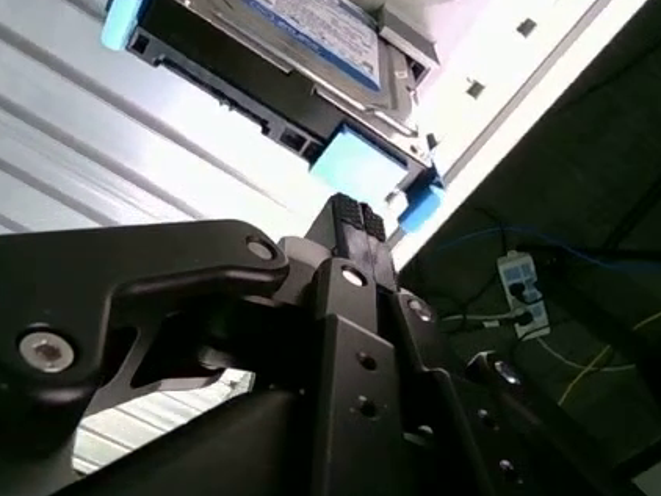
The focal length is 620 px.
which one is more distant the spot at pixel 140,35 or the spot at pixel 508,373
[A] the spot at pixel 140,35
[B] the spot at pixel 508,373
A
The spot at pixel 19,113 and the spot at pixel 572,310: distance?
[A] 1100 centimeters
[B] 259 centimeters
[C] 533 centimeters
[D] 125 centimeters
D
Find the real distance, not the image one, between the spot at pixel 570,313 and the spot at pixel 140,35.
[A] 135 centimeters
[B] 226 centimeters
A
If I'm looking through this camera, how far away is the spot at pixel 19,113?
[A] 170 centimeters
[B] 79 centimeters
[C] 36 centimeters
C
